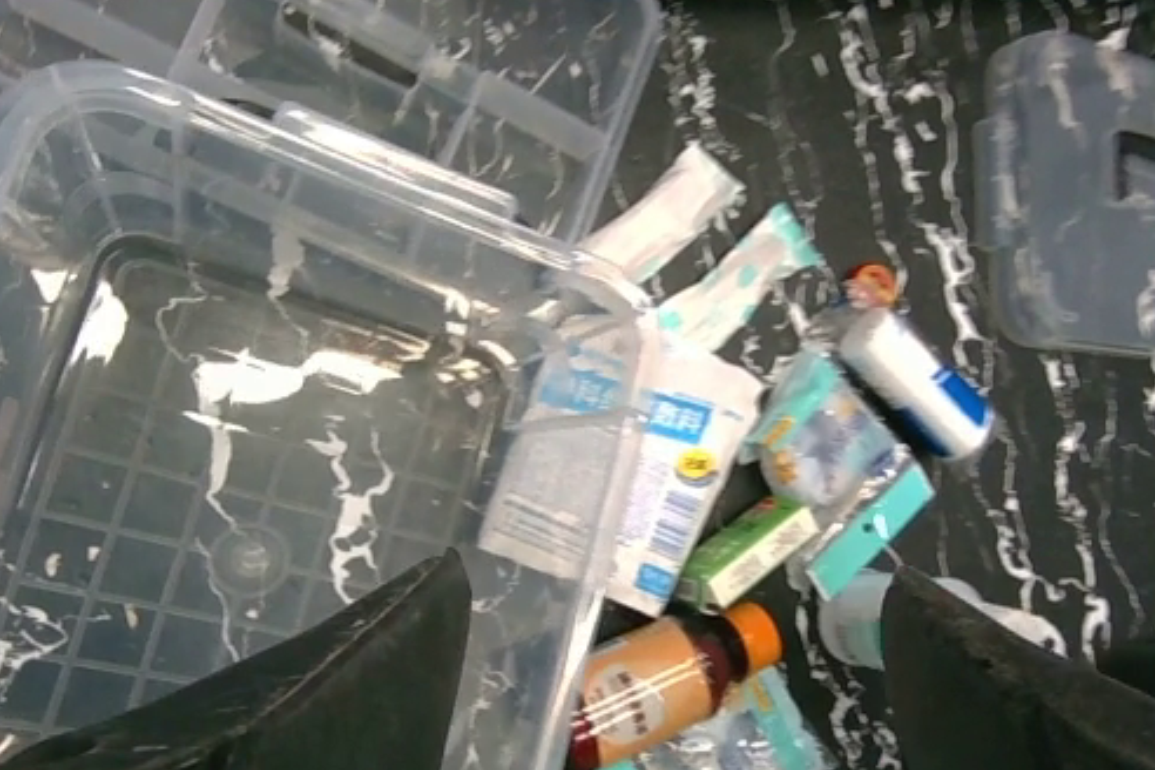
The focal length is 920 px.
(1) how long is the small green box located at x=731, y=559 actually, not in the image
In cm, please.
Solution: ~6.4 cm
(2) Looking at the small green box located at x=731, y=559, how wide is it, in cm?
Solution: ~2.7 cm
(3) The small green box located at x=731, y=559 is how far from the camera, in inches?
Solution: ~14.7 in
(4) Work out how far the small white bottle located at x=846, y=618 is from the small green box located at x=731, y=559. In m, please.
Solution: ~0.086 m
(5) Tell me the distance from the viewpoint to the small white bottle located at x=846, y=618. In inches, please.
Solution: ~16.9 in
